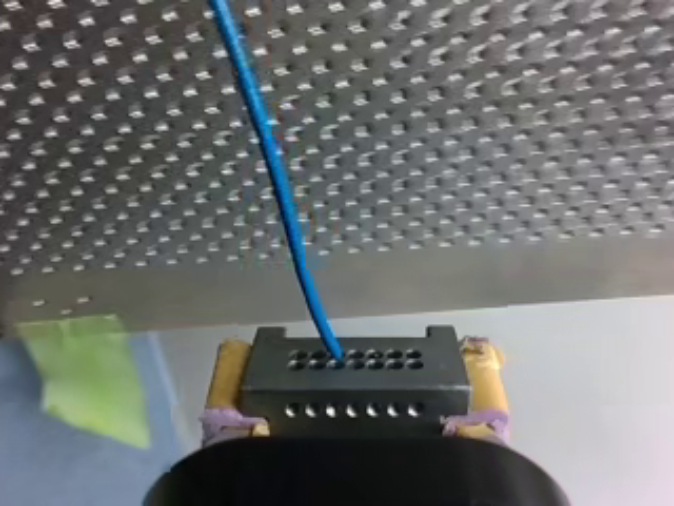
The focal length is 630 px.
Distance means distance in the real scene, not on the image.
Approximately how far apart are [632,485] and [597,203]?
1.484 ft

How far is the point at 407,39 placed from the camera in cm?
32.5

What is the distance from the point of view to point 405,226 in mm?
404

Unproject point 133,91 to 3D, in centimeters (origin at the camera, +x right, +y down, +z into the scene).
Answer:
(-10.6, -8.4, 33.7)

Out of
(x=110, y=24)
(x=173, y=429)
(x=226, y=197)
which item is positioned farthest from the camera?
(x=173, y=429)

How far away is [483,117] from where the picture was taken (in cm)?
35.7

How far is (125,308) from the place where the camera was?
17.45 inches

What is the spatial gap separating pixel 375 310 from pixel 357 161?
5.08 inches

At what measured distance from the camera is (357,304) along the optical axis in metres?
0.450

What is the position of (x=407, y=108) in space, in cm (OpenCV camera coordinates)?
(3.9, -7.9, 35.0)

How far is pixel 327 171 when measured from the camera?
373 millimetres

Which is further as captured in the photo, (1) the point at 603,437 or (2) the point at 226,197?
(1) the point at 603,437

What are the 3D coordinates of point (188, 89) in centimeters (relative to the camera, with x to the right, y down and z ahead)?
(-7.9, -8.7, 34.2)

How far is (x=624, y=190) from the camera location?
405mm

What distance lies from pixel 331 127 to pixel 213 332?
0.212 meters

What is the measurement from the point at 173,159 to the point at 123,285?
110 mm

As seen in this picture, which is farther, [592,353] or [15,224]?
[592,353]

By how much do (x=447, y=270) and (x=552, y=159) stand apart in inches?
3.96

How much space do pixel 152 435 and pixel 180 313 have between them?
6.22 inches

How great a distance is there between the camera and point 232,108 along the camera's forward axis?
345 millimetres

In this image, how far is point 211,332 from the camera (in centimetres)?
49.6

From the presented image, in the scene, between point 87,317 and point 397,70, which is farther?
point 87,317

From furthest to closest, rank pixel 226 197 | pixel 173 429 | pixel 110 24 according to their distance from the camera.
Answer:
pixel 173 429 → pixel 226 197 → pixel 110 24
